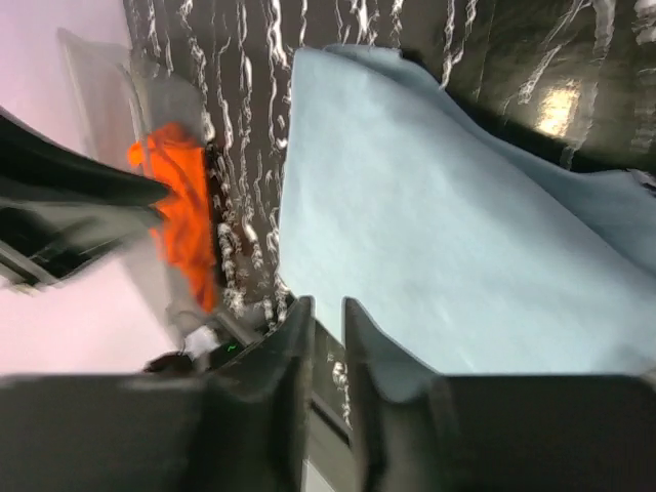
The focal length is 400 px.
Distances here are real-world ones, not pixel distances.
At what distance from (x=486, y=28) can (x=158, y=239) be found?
546 millimetres

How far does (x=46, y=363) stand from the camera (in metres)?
0.78

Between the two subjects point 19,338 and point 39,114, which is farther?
point 19,338

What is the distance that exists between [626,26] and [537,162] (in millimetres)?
62

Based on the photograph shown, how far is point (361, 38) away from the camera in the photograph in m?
0.27

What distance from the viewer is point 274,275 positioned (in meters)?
0.49

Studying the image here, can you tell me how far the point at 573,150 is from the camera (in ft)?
0.62

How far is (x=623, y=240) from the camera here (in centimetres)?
17.5

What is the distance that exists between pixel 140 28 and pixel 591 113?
588 millimetres

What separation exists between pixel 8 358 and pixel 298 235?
70.7 cm

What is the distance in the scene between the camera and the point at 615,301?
0.562 feet

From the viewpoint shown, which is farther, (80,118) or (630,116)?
(80,118)

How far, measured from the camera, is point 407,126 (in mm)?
225

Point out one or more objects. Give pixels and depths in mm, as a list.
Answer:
- shirt [441,237]: 231 mm
- orange cloth [185,205]: 570 mm

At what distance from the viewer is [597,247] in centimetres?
17.6

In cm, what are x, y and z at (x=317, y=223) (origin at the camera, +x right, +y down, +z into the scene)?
(-1.2, -2.1, 32.5)

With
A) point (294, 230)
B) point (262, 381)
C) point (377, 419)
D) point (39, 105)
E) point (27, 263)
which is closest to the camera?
point (377, 419)

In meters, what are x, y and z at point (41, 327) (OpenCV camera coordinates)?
(-0.544, 0.144, 0.743)
